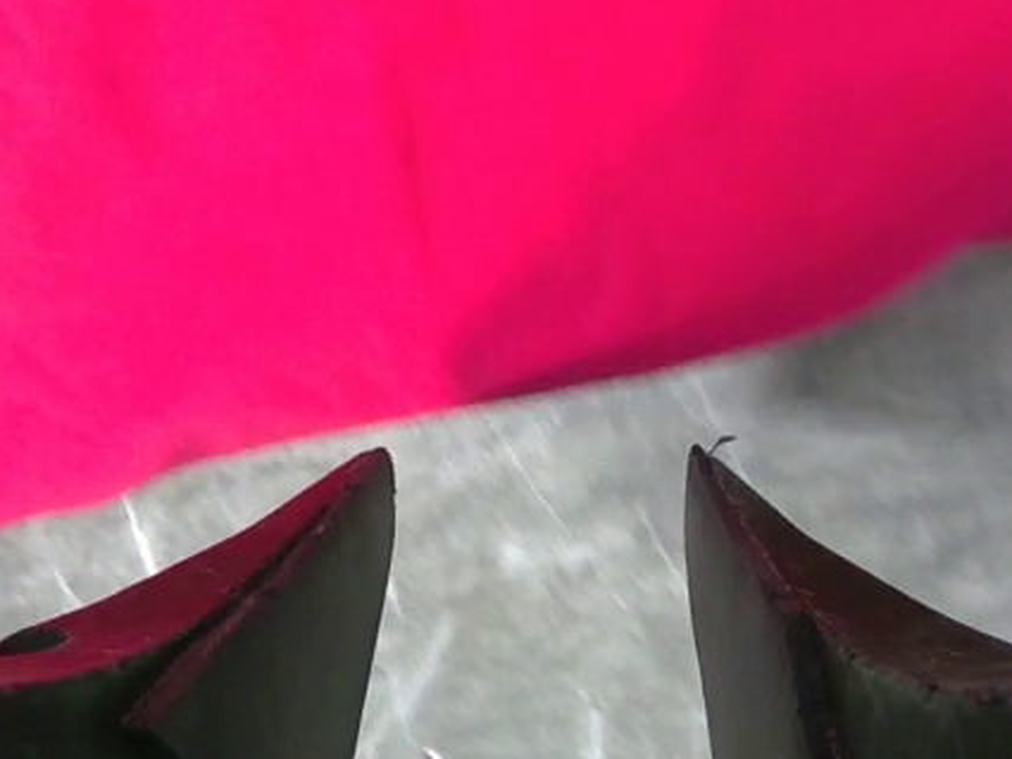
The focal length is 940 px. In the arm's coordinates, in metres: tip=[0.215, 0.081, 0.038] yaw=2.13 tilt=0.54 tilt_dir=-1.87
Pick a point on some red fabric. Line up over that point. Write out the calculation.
Red fabric: at (225, 122)
Going straight down, the gripper lands at: (601, 392)
Error right in the picture ≈ -0.075 m
Error up in the picture ≈ 0.044 m
Picture right, in the arm's axes = (cos(yaw), sin(yaw)) = (cos(2.13), sin(2.13)) = (-0.531, 0.848)
Picture up, in the arm's axes = (-sin(yaw), cos(yaw)) = (-0.848, -0.531)
Move = error right × picture right + error up × picture up = -0.075 × (-0.531, 0.848) + 0.044 × (-0.848, -0.531) = (0.003, -0.087) m
New position = tip + move = (0.215, 0.081) + (0.003, -0.087) = (0.218, -0.006) m
Distance to move = √(0.003² + (-0.087)²) = 0.087 m
Already lined up (within 0.02 m)? 0.087 ≥ 0.02, so no
